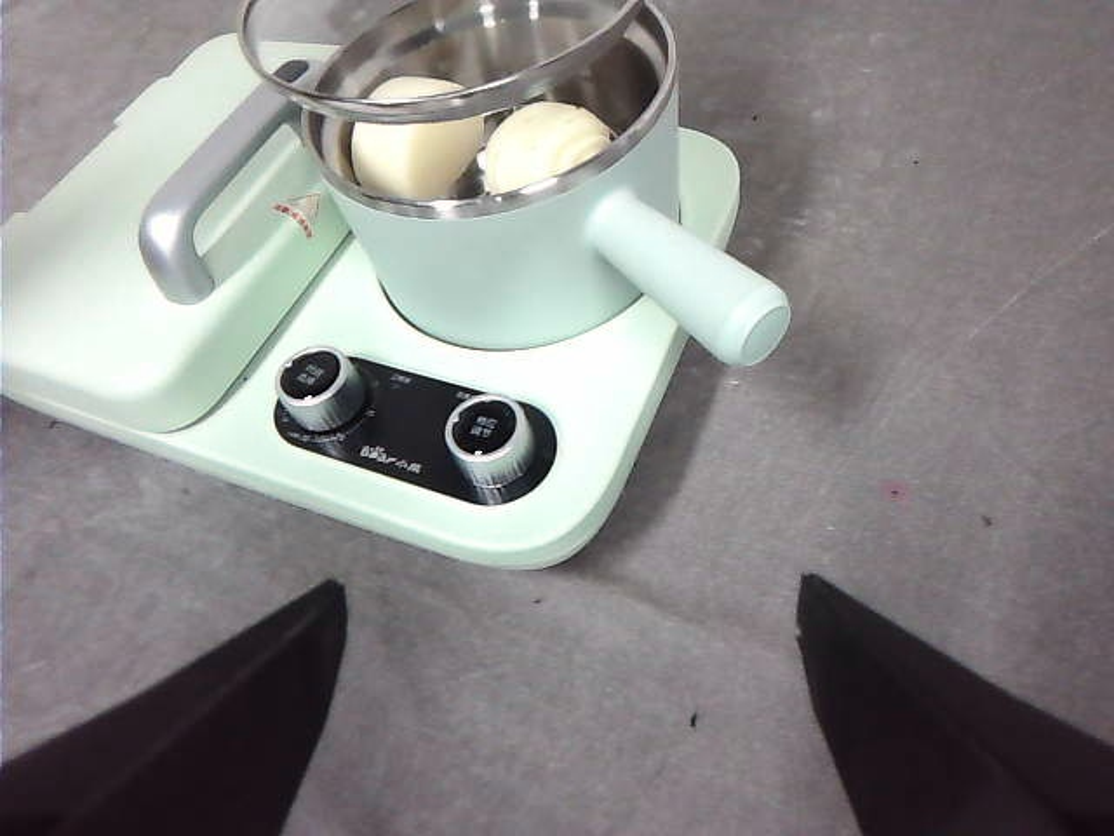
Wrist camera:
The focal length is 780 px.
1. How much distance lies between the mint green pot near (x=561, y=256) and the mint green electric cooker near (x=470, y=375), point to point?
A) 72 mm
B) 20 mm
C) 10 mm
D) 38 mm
A) 72 mm
